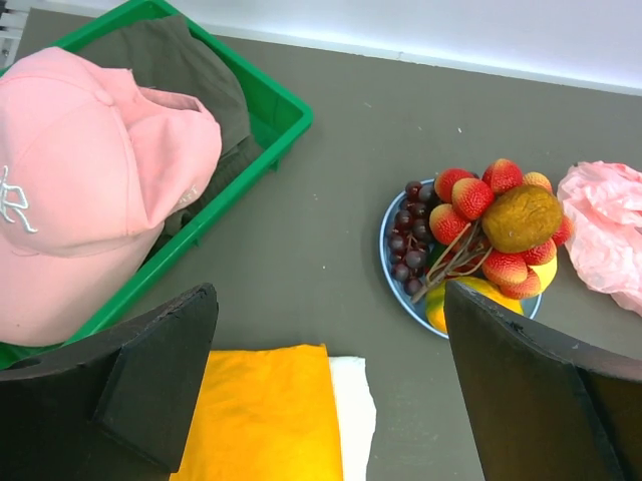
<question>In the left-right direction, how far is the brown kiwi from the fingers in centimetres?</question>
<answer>16.3 to the right</answer>
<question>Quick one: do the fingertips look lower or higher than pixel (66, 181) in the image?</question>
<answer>lower</answer>
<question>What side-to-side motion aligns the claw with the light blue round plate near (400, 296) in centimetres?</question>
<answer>7.5 to the right</answer>
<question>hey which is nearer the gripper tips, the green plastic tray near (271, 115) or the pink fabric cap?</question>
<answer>pink fabric cap</answer>
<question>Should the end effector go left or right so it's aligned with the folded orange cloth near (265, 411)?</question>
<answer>left</answer>
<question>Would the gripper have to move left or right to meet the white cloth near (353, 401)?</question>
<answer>right</answer>
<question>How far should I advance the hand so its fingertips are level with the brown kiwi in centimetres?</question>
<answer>14.8</answer>
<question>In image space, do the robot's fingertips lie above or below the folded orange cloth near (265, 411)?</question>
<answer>above</answer>
